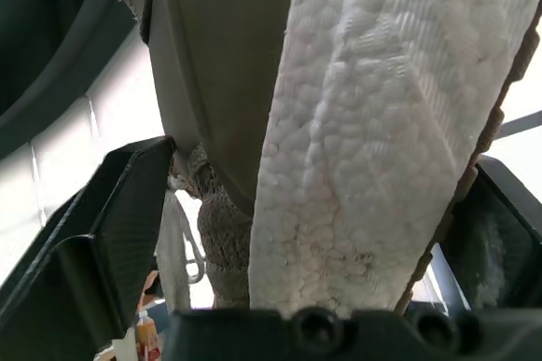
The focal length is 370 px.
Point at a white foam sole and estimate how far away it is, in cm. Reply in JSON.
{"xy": [413, 6], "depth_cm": 6.0}
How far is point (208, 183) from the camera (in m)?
0.10
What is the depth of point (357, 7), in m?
0.06
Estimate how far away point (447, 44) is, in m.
0.06
